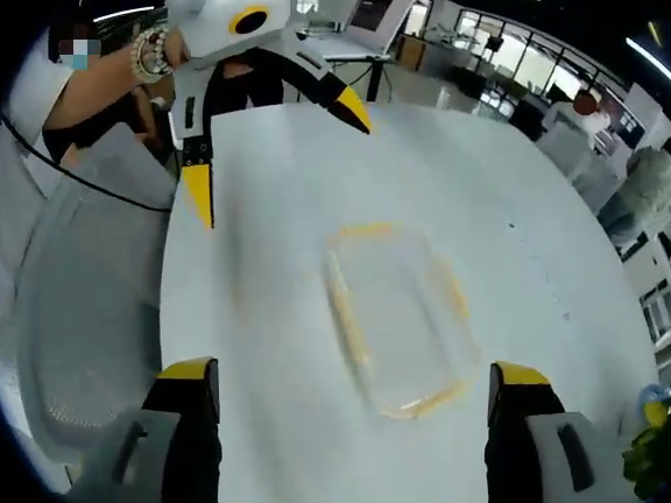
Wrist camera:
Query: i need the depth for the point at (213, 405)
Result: 7.6cm from the camera.
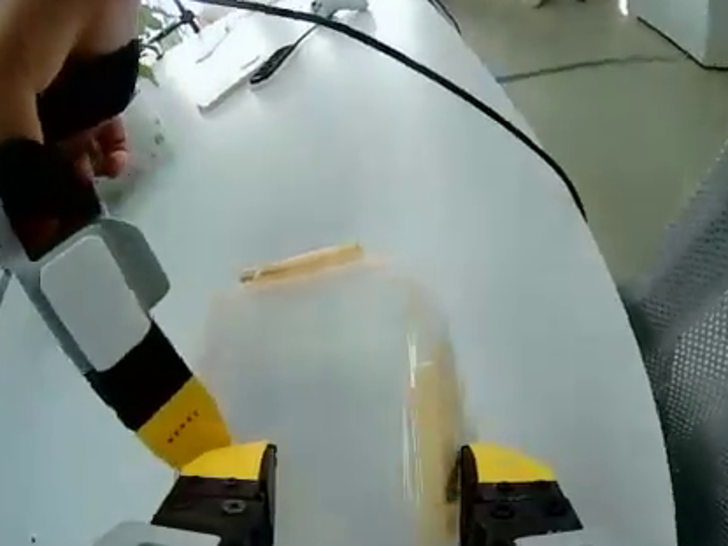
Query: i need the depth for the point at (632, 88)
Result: 117.3cm from the camera.
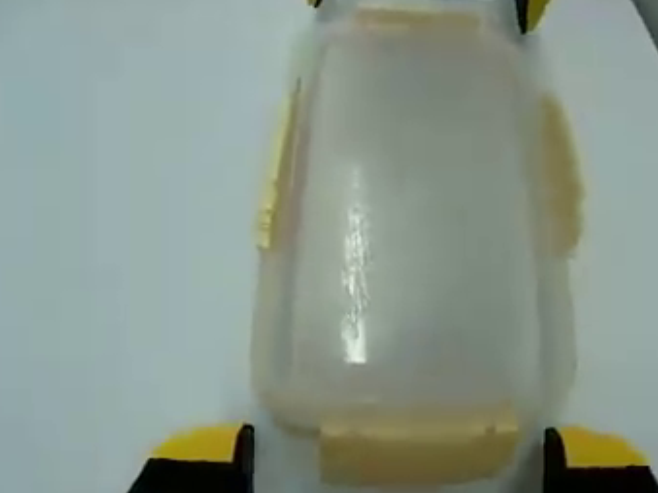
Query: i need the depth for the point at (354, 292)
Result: 14.3cm from the camera.
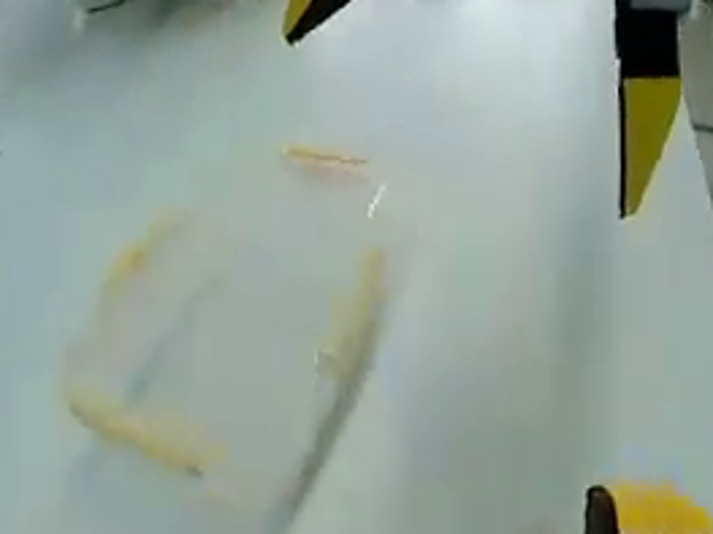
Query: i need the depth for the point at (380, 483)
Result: 25.4cm from the camera.
